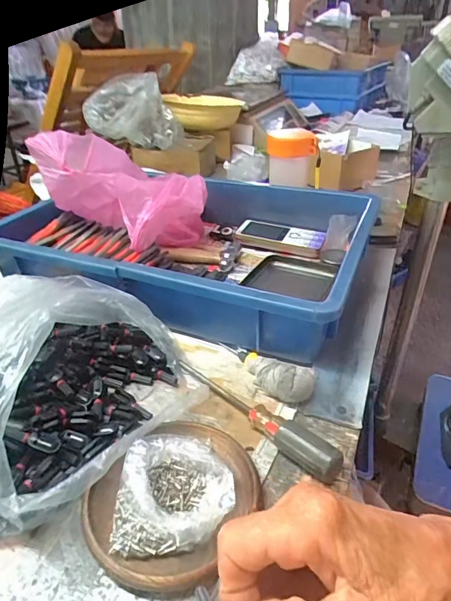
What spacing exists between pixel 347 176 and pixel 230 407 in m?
0.575

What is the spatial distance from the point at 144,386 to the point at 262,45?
145.3cm

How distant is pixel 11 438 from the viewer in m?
0.313

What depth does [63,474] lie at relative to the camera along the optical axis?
1.007 feet

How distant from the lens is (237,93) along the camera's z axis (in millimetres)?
1362

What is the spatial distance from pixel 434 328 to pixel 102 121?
134.8 cm

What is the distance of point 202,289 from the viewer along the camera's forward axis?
1.292 feet

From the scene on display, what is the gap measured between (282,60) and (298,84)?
0.113 m

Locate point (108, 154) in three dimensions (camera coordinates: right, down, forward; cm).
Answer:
(-14.9, -18.7, 55.0)

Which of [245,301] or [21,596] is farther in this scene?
[245,301]

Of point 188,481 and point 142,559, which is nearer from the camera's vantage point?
point 142,559

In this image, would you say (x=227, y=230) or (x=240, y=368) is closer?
(x=240, y=368)

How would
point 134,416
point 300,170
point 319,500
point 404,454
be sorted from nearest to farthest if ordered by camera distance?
point 319,500 → point 134,416 → point 300,170 → point 404,454

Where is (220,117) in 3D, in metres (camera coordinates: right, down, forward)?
(-0.010, -0.399, 0.940)

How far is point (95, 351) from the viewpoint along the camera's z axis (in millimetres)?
394

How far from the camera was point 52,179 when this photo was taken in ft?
1.619

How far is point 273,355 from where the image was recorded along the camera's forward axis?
0.418m

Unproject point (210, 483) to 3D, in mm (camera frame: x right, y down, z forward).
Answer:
(-10, 125, 295)

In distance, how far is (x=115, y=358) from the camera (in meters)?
0.393

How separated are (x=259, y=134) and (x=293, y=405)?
2.728ft

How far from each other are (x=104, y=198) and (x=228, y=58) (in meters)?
1.026

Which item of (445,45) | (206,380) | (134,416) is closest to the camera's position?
(134,416)

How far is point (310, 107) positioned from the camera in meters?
1.410
